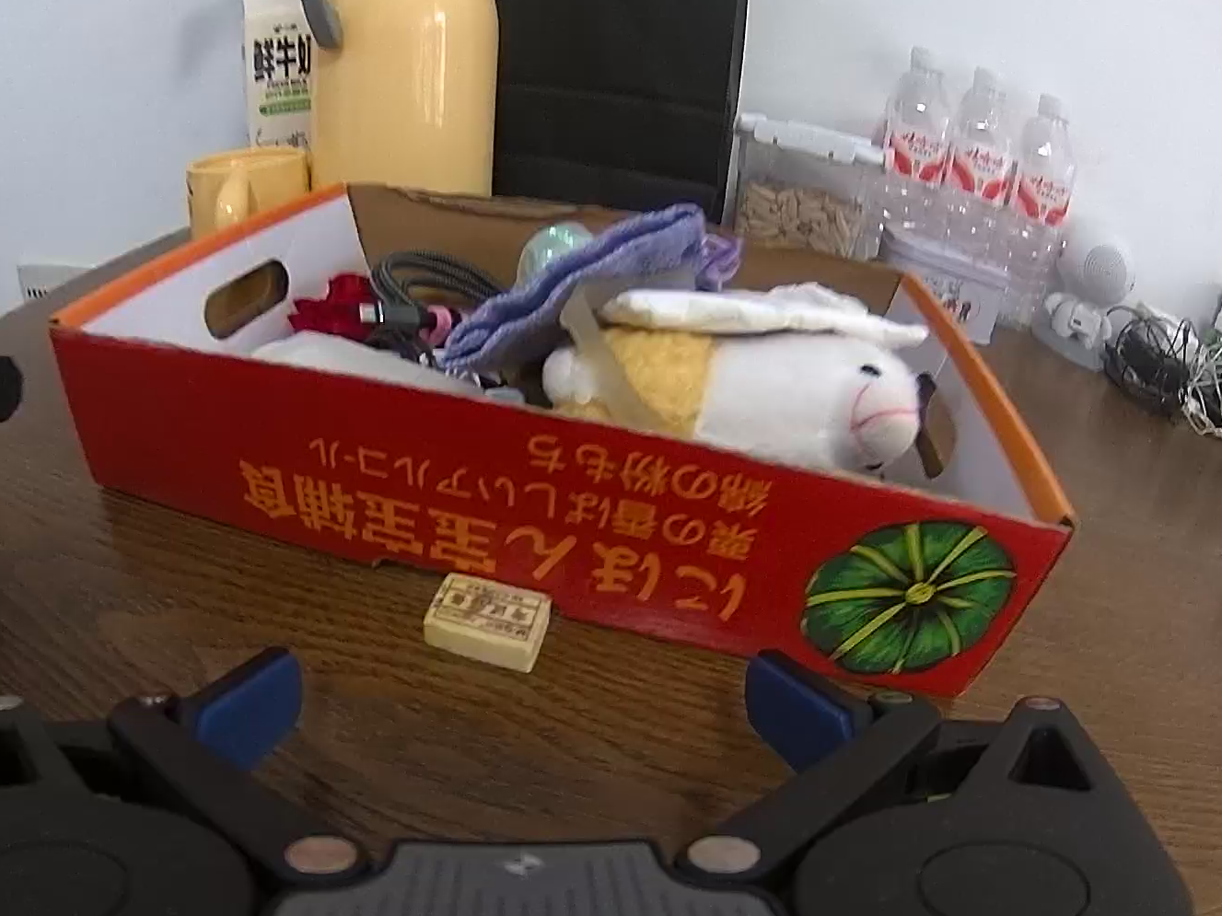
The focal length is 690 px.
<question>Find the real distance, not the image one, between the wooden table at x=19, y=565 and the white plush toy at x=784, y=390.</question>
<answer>267 mm.</answer>
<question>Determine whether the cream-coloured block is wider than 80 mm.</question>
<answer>No.</answer>
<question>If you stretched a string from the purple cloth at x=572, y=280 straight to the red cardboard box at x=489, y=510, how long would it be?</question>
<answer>71 mm.</answer>
